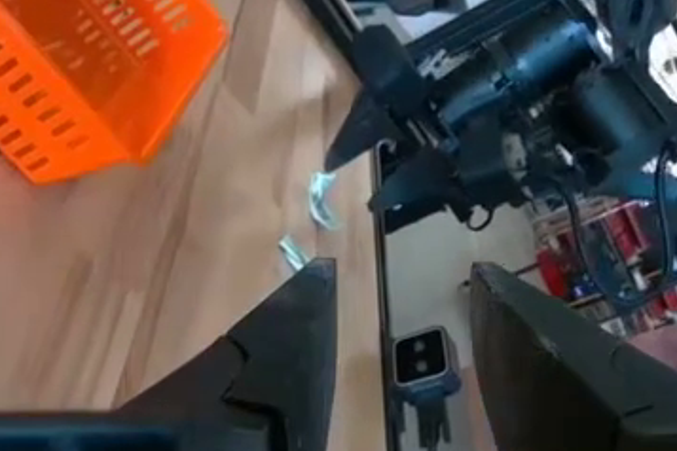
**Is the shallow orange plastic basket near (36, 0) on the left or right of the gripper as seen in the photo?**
Left

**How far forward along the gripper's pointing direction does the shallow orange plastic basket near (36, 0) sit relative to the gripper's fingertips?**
8.8 inches

